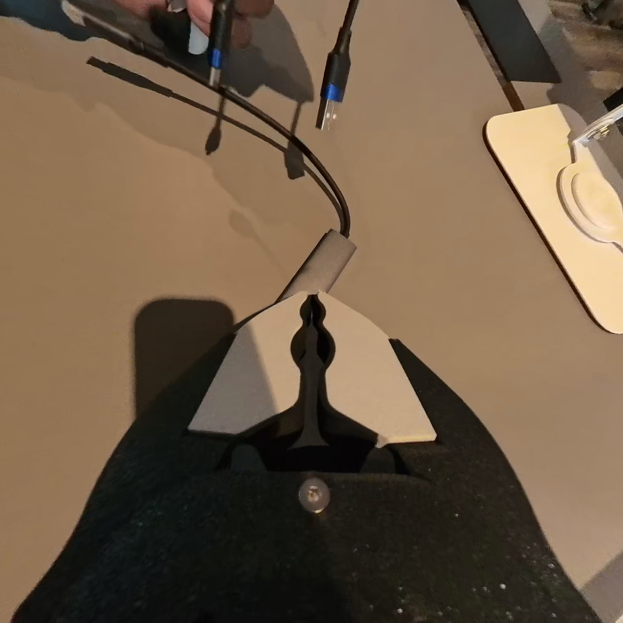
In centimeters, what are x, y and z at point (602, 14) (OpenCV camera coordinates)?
(275.4, -281.2, 247.7)

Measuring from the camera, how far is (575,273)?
22.7 centimetres

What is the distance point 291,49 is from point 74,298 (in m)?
0.233

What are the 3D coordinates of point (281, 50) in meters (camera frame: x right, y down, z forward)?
(-0.023, -0.200, 0.200)

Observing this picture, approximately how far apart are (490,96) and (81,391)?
0.406 metres

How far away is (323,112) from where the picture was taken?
123mm

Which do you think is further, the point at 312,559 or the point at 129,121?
the point at 129,121

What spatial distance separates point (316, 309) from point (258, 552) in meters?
0.088

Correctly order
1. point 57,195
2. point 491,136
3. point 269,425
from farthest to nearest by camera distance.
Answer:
point 491,136, point 57,195, point 269,425

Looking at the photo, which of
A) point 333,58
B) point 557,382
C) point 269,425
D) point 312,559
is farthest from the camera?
point 557,382

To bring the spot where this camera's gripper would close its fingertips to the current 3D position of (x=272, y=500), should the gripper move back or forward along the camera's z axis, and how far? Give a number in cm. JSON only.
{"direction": "back", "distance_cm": 9.6}

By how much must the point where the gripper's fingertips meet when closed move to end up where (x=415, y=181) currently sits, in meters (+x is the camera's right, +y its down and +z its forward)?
(0.082, -0.094, 0.062)

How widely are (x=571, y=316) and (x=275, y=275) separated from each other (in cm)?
24.7

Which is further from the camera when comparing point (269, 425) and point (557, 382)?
point (557, 382)

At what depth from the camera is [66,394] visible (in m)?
0.116

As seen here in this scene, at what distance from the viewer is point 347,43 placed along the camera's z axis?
0.111 metres

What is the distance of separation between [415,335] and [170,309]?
148mm

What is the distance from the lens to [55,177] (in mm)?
136

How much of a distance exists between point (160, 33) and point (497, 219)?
0.273 m

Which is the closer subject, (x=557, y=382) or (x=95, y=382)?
(x=95, y=382)

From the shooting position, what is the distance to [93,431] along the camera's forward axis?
0.115 meters

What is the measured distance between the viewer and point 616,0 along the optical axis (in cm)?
265.4

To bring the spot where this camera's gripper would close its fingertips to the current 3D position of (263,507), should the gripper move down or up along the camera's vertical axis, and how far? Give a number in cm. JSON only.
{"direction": "down", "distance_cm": 4.4}

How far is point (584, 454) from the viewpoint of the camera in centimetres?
18.7

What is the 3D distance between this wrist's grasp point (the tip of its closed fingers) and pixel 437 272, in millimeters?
104

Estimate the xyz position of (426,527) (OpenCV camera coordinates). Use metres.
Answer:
(0.020, 0.038, 0.046)

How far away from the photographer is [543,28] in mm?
330
